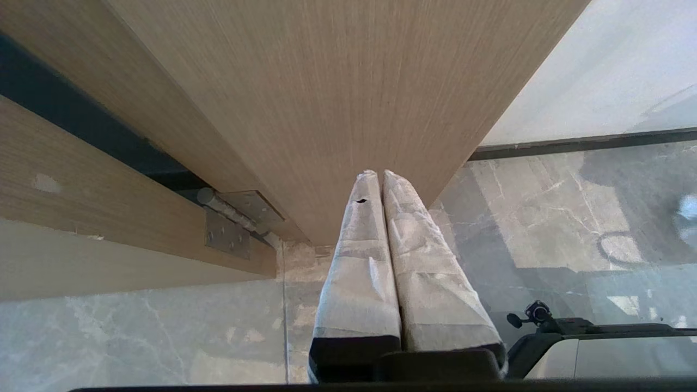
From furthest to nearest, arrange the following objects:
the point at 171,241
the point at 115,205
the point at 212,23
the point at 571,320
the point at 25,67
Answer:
the point at 571,320, the point at 171,241, the point at 115,205, the point at 25,67, the point at 212,23

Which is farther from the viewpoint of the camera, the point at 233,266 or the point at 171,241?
the point at 233,266

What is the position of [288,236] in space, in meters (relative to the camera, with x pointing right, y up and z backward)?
(-0.107, -0.062, -0.635)

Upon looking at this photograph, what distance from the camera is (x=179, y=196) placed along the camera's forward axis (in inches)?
12.48

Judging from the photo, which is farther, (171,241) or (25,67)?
(171,241)

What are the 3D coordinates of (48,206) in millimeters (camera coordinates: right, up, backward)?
(-154, -3, -182)

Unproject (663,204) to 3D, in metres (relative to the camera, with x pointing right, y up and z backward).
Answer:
(0.625, -0.008, -0.699)

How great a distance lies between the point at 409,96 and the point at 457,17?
0.058 meters

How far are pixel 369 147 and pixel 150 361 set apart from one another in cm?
62.0

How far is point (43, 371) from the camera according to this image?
0.637 metres

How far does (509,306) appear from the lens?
0.652 m

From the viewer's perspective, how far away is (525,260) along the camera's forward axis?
0.674 m

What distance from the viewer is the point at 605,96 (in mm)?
545

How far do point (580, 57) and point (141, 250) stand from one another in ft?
1.731

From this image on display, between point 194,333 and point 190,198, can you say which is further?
point 194,333

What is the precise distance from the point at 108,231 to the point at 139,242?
0.032 meters

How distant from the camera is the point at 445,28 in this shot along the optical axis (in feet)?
0.490

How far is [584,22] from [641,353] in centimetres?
37.9

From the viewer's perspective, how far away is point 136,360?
25.02 inches

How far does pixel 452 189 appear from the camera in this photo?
720 mm

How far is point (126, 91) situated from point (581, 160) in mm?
804

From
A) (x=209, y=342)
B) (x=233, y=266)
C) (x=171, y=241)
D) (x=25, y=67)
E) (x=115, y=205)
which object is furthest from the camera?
(x=209, y=342)

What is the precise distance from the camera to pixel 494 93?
20.2 centimetres
